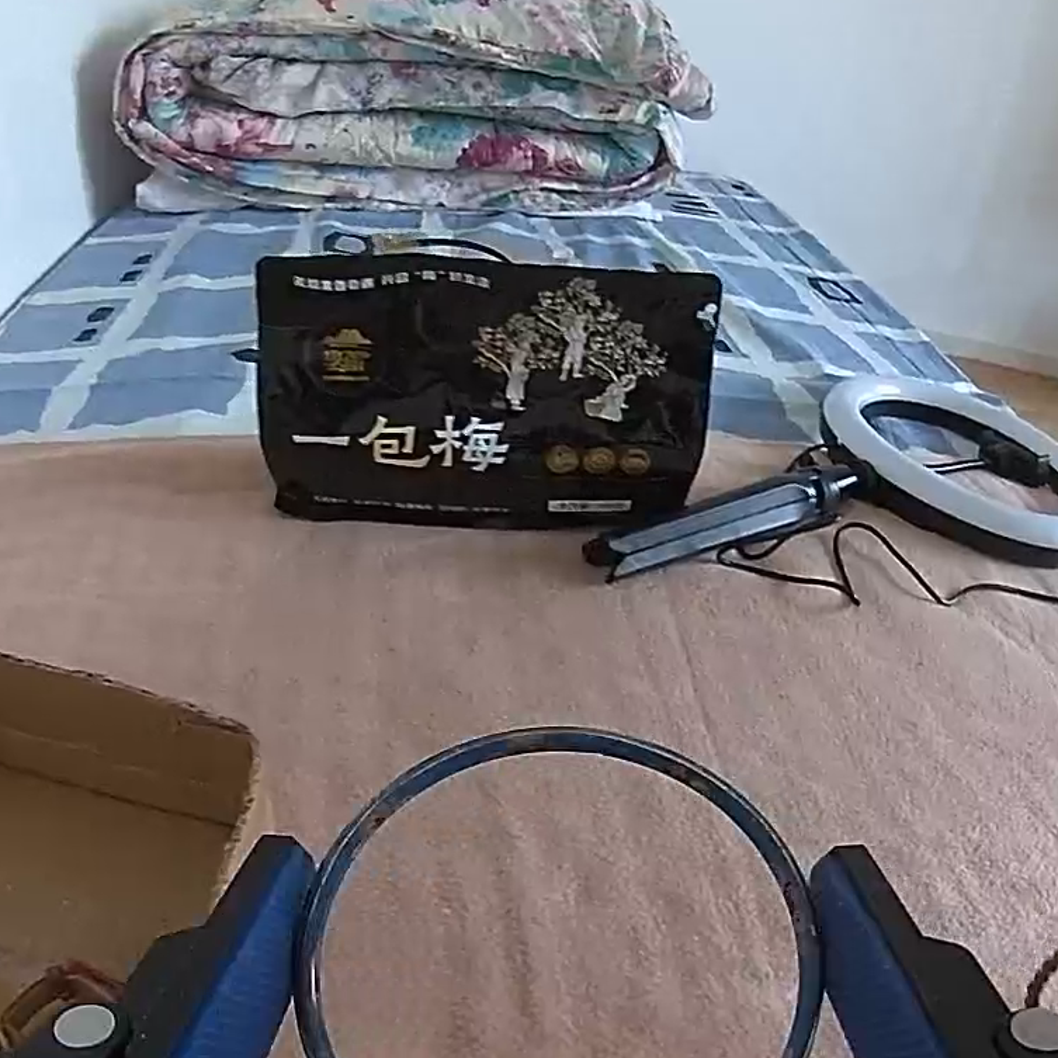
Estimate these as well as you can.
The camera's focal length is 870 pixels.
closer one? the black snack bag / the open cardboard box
the open cardboard box
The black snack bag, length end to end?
24.0 centimeters
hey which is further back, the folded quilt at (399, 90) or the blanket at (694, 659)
the folded quilt
